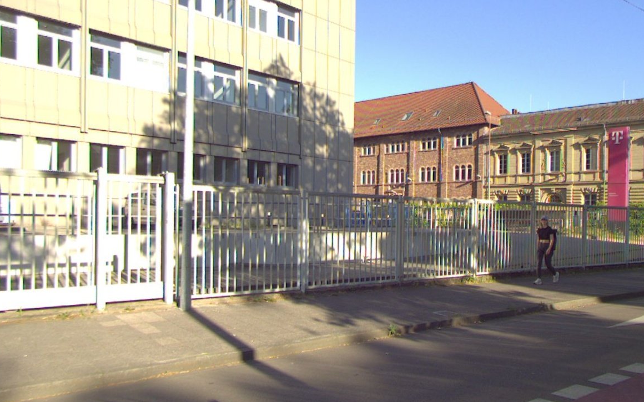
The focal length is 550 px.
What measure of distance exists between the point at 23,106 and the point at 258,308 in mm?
20881

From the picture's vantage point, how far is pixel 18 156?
2505 centimetres

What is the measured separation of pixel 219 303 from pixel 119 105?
71.2 feet

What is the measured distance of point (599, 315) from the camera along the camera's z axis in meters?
9.34

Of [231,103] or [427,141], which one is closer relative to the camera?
[231,103]

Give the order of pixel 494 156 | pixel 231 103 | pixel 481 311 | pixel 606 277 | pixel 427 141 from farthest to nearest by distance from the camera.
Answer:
pixel 427 141, pixel 494 156, pixel 231 103, pixel 606 277, pixel 481 311

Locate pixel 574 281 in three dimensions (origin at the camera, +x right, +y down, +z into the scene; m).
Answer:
(6.27, 1.93, 13.37)

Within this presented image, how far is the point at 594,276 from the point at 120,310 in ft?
39.1

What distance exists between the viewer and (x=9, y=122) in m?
24.5

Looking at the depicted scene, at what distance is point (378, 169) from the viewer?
68.3m

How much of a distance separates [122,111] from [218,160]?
307 inches

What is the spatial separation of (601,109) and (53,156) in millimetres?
47720

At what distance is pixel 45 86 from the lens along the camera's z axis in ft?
84.3

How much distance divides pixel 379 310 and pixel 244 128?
25.6 meters

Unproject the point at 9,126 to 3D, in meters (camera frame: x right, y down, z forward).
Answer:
(-13.52, -3.08, 24.52)

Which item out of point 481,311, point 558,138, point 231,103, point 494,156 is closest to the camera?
point 481,311

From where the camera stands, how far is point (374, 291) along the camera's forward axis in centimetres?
1079

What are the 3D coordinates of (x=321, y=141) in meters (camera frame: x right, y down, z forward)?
(-0.03, -3.93, 37.86)

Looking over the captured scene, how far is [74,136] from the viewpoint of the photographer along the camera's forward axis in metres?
26.4

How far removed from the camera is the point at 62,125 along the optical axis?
1027 inches

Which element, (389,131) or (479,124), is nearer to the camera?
(479,124)

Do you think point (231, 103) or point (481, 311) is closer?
point (481, 311)

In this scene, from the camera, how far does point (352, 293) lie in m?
10.4
